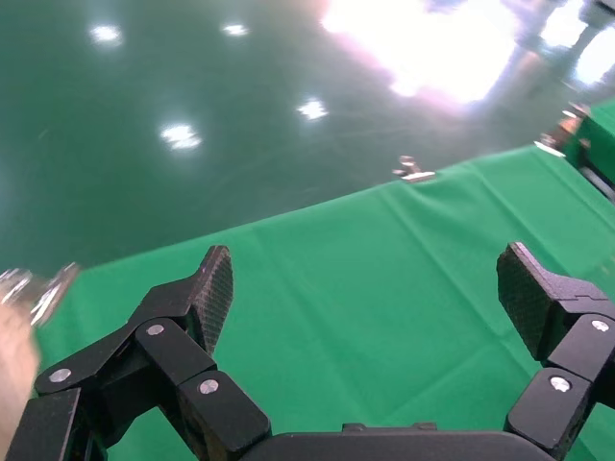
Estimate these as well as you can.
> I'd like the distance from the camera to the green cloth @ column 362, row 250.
Around 0.653 m.
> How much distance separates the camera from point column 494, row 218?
Looks like 0.792 m.
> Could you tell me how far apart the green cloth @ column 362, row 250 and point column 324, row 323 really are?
Around 0.147 m, point to point.
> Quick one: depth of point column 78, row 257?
I'd say 0.534 m.
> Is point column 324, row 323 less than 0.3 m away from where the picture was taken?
no
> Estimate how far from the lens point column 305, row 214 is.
0.656 m or so.
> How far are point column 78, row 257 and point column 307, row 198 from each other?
The distance is about 0.338 m.
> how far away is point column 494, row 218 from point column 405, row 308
Approximately 0.319 m.
